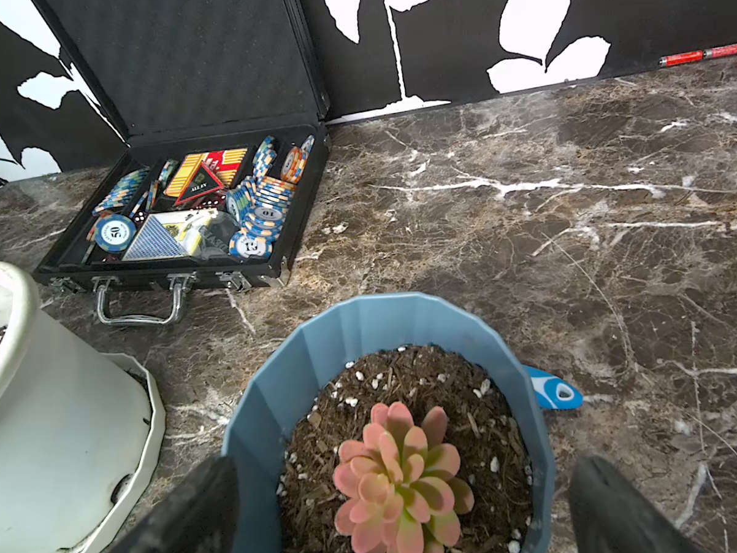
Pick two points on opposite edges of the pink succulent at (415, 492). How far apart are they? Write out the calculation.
Physical size: about 5.3 cm
Opposite edges: (346, 495), (471, 490)
Size in the image = sqrt((471 - 346)^2 + (495 - 490)^2) = 125 px
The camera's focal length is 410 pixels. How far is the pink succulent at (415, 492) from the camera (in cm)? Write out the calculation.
Distance = focal length * physical size / size in the image = 410 * 5.3 / 125 = 17.4 cm
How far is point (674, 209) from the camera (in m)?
0.34
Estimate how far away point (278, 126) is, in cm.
49.2
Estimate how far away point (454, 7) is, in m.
0.45
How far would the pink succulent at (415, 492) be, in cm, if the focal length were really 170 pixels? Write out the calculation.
Distance = focal length * physical size / size in the image = 170 * 5.3 / 125 = 7.2 cm
